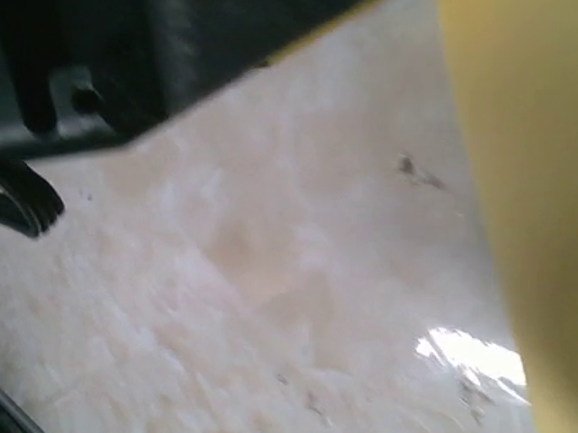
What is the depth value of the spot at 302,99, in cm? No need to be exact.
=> 15 cm
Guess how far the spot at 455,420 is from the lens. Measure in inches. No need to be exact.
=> 5 in
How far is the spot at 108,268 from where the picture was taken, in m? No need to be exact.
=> 0.26 m
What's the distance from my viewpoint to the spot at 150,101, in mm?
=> 57 mm
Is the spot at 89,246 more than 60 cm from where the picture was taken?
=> No
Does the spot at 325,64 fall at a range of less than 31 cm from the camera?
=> Yes
